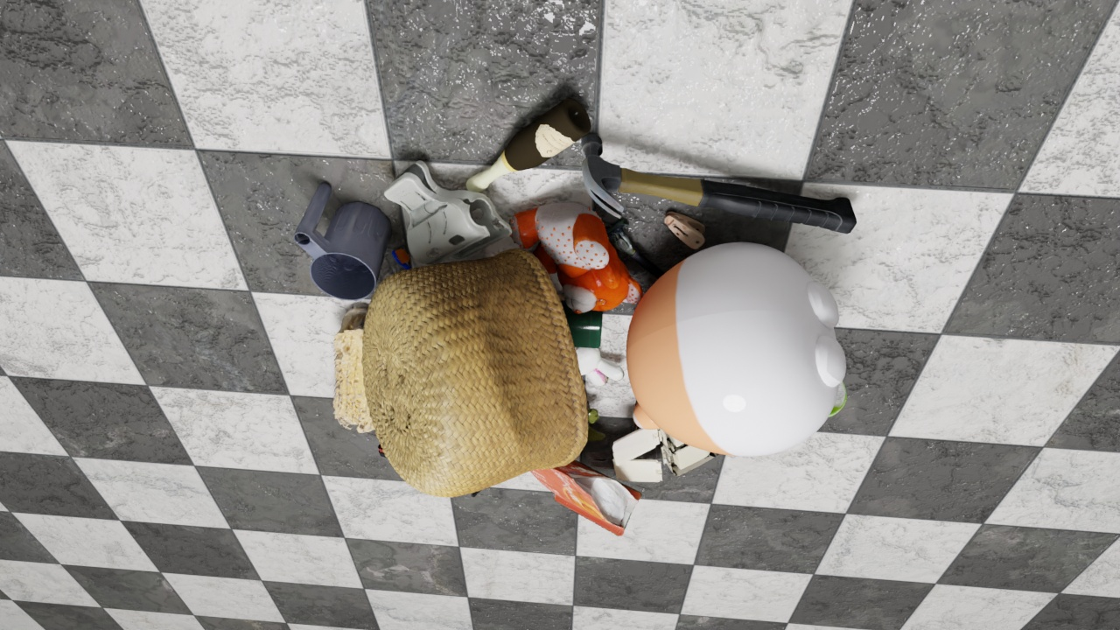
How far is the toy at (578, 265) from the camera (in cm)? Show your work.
Edge pixels: (543, 204), (606, 311)
Physical size across the line of sight ≈ 15.9 cm
Size in the image = sqrt((606 - 543)^2 + (311 - 204)^2) = 124 px
Focal length ≈ 800 px
Distance = focal length * physical size / size in the image = 800 * 15.9 / 124 = 102.6 cm
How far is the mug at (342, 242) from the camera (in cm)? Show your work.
Edge pixels: (368, 203), (324, 292)
Physical size across the line of sight ≈ 12.7 cm
Size in the image = sqrt((368 - 324)^2 + (292 - 203)^2) = 99 px
Distance = focal length * physical size / size in the image = 800 * 12.7 / 99 = 102.6 cm
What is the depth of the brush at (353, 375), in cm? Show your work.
Edge pixels: (353, 303), (361, 433)
Physical size across the line of sight ≈ 20.4 cm
Size in the image = sqrt((361 - 353)^2 + (433 - 303)^2) = 130 px
Distance = focal length * physical size / size in the image = 800 * 20.4 / 130 = 125.5 cm
